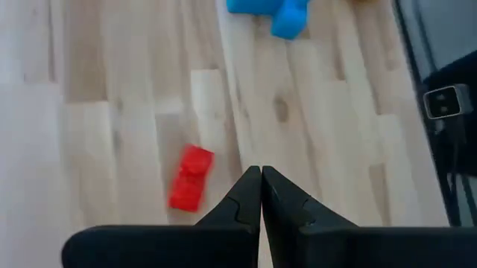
Operator: Would a 3 inches slot accommodate the red block seen at (191, 177) widthwise?
a. No
b. Yes
Robot: b.
Operator: What is the distance between the camera and the red block seen at (191, 177)?
a. 10 inches
b. 20 inches
Robot: a.
